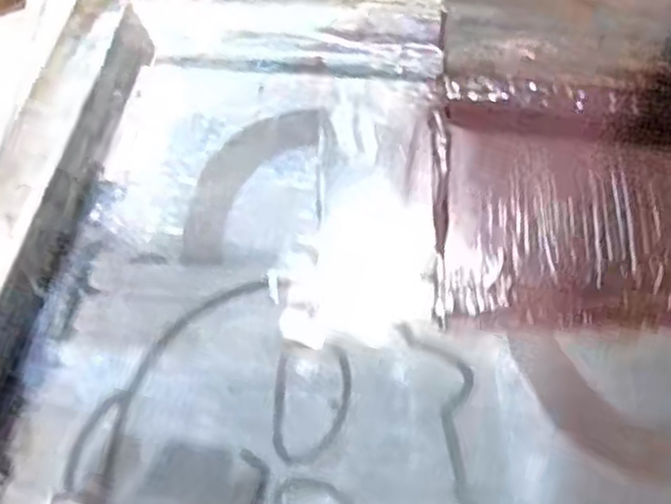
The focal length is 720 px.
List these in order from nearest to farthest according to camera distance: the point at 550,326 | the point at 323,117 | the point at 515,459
the point at 515,459, the point at 550,326, the point at 323,117

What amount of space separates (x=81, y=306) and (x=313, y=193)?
0.512ft

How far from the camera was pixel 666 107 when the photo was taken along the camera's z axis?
49.0cm

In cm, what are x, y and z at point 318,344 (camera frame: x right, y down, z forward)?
(-0.8, 5.5, 43.4)

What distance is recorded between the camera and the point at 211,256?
0.488 m

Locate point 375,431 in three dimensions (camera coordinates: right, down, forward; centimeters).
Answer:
(2.3, 9.9, 39.7)

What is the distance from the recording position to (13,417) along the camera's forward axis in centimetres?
43.3

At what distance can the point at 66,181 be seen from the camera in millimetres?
505

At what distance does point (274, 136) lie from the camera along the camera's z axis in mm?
547

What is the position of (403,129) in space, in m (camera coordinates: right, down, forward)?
(0.052, -0.087, 0.532)

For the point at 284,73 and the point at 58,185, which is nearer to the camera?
the point at 58,185

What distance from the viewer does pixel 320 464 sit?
1.277 feet

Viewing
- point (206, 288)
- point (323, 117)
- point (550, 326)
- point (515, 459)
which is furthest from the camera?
point (323, 117)

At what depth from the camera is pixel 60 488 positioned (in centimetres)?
40.3

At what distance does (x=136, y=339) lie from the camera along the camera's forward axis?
453 millimetres

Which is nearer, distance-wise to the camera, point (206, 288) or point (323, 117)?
point (206, 288)

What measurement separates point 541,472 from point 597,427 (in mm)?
42

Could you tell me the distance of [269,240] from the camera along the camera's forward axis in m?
0.489

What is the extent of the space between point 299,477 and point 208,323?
11.5cm

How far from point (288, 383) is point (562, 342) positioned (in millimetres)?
160

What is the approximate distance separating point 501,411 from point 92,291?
0.258 meters

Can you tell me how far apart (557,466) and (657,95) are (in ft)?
0.927
